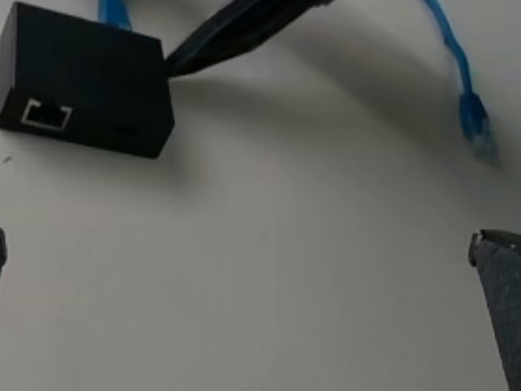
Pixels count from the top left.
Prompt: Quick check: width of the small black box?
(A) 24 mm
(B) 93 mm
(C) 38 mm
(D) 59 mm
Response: D

